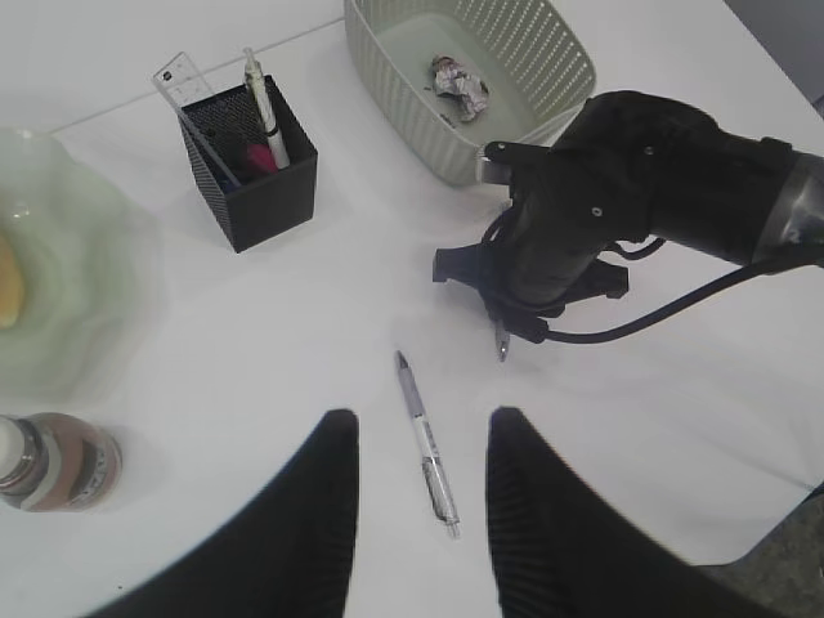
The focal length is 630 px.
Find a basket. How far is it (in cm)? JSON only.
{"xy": [536, 70], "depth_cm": 59.1}
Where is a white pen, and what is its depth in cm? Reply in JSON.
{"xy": [255, 83], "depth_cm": 44.1}
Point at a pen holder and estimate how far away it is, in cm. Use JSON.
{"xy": [276, 202], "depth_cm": 47.6}
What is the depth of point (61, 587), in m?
0.426
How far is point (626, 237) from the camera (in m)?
0.316
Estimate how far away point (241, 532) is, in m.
0.078
